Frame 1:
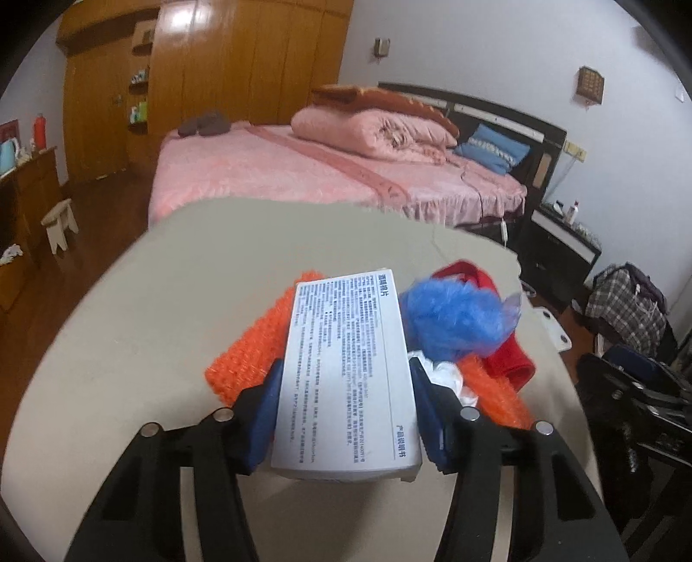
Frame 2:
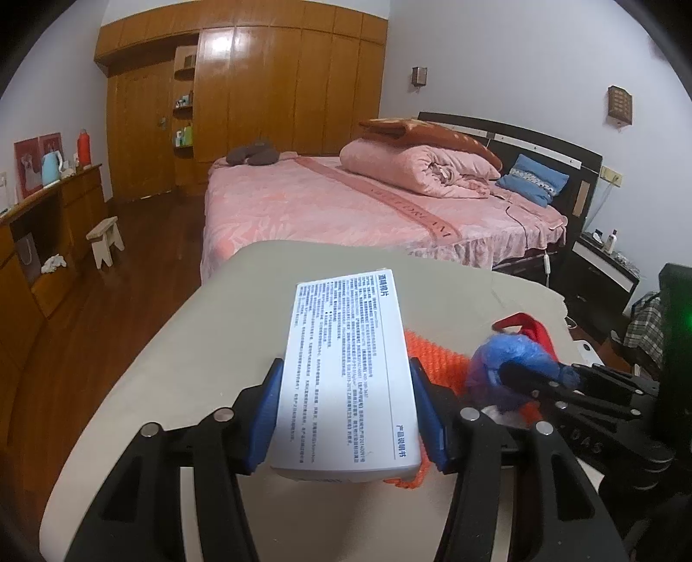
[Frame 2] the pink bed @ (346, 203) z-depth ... 84.8 cm.
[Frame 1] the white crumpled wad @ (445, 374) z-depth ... 15.4 cm.
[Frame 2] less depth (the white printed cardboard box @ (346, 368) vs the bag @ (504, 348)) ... The white printed cardboard box.
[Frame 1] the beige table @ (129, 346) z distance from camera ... 16.6 cm.
